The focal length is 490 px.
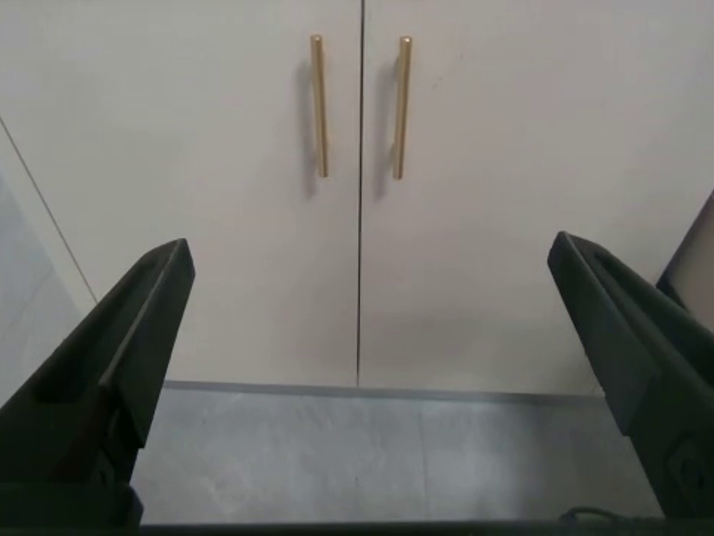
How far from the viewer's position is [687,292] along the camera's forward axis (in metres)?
0.619

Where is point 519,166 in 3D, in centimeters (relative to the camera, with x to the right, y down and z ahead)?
(17.4, -11.1, 53.0)

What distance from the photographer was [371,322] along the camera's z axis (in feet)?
2.336

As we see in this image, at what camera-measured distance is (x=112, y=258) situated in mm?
628

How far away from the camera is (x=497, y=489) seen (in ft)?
2.674

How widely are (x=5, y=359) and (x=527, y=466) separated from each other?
81.2 centimetres

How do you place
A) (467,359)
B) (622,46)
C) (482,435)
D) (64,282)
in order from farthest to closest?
(482,435), (467,359), (64,282), (622,46)

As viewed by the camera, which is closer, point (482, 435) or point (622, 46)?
point (622, 46)

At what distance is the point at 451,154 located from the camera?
1.706ft

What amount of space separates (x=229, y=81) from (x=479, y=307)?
17.27 inches

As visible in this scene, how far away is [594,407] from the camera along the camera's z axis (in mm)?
929

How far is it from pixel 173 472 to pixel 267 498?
0.170 meters

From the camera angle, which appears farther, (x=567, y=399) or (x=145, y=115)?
(x=567, y=399)

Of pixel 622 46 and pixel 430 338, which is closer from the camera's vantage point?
pixel 622 46

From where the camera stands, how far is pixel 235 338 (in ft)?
2.439

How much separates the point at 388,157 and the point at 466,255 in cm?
17.6

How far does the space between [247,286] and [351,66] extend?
0.333 metres

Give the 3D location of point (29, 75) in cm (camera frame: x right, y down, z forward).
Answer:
(-32.9, -19.3, 46.2)

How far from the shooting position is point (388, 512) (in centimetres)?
77.7

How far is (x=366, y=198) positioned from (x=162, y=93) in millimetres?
243

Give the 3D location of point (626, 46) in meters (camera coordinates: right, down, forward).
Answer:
(0.243, -0.200, 0.443)

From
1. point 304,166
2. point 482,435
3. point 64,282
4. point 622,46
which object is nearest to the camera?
point 622,46

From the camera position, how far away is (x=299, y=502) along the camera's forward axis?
2.581 feet
